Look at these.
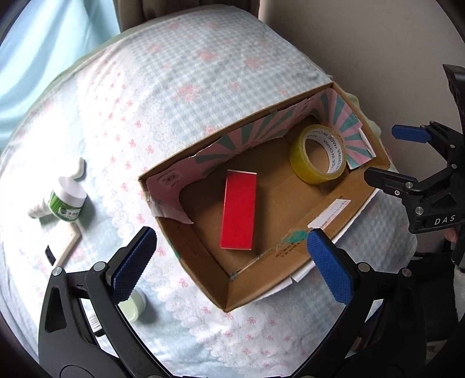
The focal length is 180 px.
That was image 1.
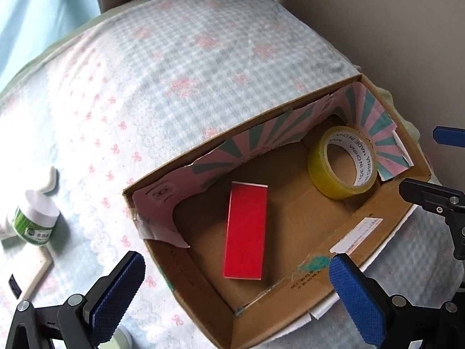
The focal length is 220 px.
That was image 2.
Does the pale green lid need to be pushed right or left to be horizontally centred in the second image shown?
right
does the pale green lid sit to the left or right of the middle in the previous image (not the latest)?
left
